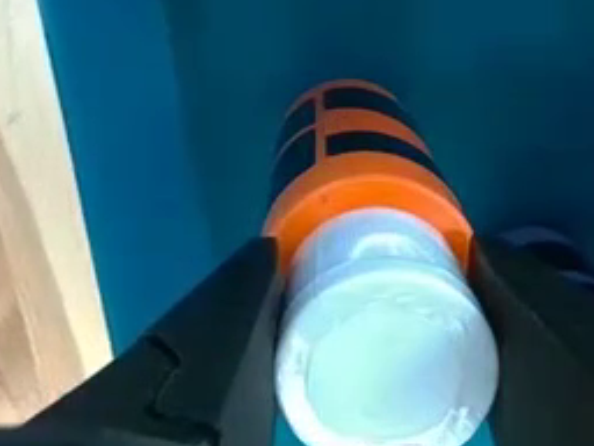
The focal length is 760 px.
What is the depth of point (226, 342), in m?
0.073
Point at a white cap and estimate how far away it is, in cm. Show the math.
Location: (386, 349)
Endpoints: (281, 335), (490, 335)
Size in pixels = 490 − 281 = 209 px
Physical size ≈ 2.4 cm
Distance = focal length × physical size / size in pixels = 760 × 2.4 / 209 = 8.7 cm
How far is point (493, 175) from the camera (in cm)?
20.5
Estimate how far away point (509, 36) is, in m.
0.196
